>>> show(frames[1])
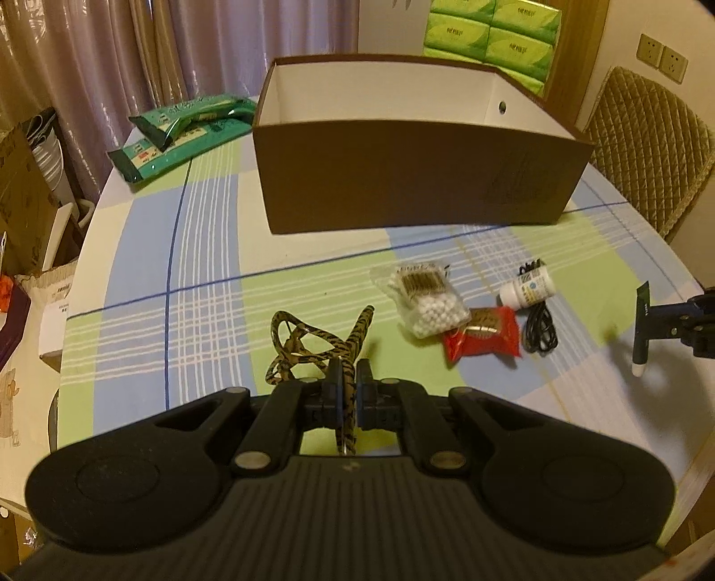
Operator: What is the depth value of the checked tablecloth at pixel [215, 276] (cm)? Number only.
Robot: 28.6
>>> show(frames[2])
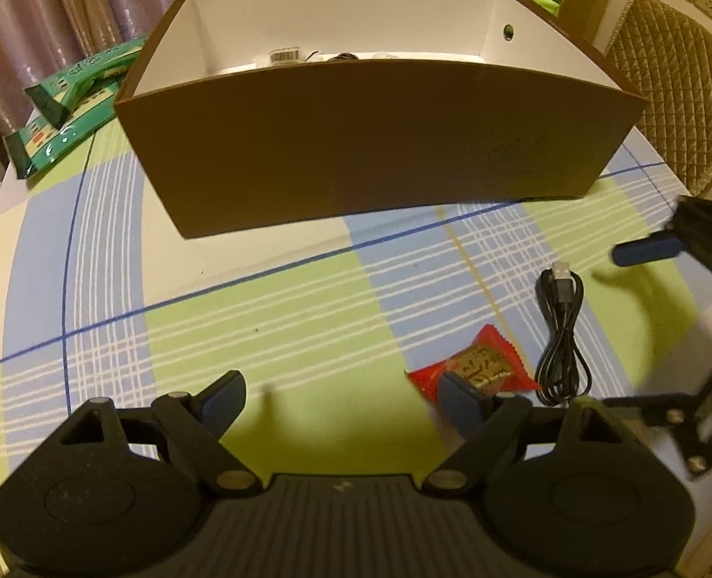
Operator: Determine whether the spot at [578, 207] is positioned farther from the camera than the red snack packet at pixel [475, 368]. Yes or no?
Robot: yes
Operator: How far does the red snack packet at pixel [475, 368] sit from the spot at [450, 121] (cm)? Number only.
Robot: 13.3
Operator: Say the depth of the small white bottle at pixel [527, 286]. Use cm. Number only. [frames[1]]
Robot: 24.6
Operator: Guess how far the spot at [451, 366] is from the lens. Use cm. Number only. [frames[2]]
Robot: 17.6
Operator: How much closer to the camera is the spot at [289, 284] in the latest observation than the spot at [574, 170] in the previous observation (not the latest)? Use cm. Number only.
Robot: 6.1
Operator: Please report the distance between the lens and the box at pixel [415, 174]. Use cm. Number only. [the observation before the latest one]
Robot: 27.9
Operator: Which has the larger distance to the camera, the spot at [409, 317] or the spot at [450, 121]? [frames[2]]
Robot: spot at [409, 317]
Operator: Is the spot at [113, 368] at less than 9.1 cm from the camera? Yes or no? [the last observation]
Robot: no
